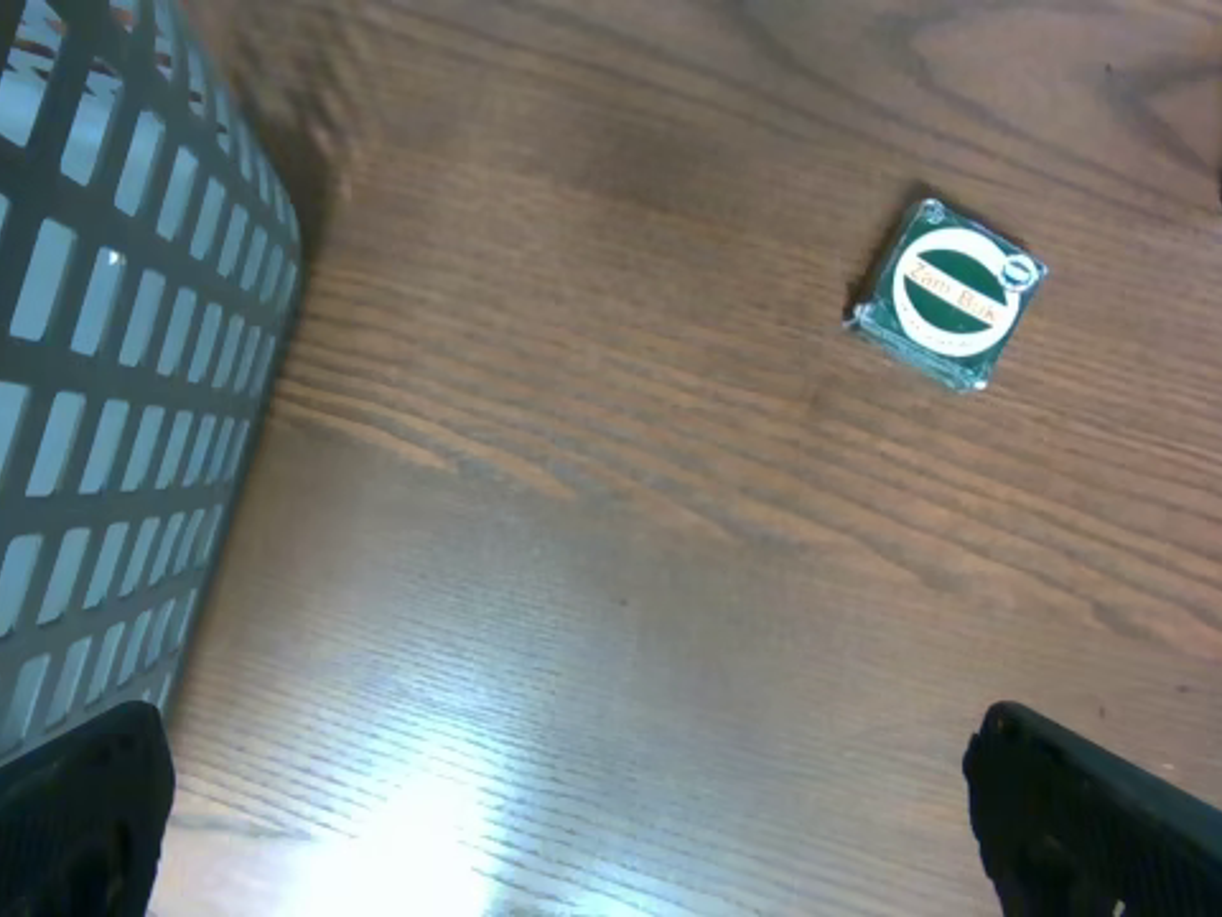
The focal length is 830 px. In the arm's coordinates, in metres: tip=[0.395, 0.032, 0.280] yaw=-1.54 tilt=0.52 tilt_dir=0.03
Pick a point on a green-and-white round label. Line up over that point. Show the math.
Green-and-white round label: at (958, 278)
Going straight down, the gripper lands at: (559, 574)
Gap right in the picture ≈ 0.172 m
Gap up in the picture ≈ 0.131 m
Picture right, in the arm's axes = (cos(yaw), sin(yaw)) = (cos(-1.54), sin(-1.54)) = (0.031, -1.000)
Picture up, in the arm's axes = (-sin(yaw), cos(yaw)) = (1.000, 0.031)
Move = gap right × picture right + gap up × picture up = 0.172 × (0.031, -1.000) + 0.131 × (1.000, 0.031) = (0.136, -0.168) m
New position = tip + move = (0.395, 0.032) + (0.136, -0.168) = (0.531, -0.136) m
Distance to move = √(0.136² + (-0.168)²) = 0.216 m
Lined up before moving (within 0.02 m)? 0.216 ≥ 0.02, so no
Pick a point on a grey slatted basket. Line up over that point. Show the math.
Grey slatted basket: at (8, 365)
Going straight down, the gripper lands at: (559, 574)
Gap right in the picture ≈ -0.119 m
Gap up in the picture ≈ 0.059 m
Picture right, in the arm's axes = (cos(yaw), sin(yaw)) = (cos(-1.54), sin(-1.54)) = (0.031, -1.000)
Picture up, in the arm's axes = (-sin(yaw), cos(yaw)) = (1.000, 0.031)
Move = gap right × picture right + gap up × picture up = -0.119 × (0.031, -1.000) + 0.059 × (1.000, 0.031) = (0.055, 0.121) m
New position = tip + move = (0.395, 0.032) + (0.055, 0.121) = (0.450, 0.153) m
Distance to move = √(0.055² + 0.121²) = 0.133 m
Lined up before moving (within 0.02 m)? 0.133 ≥ 0.02, so no
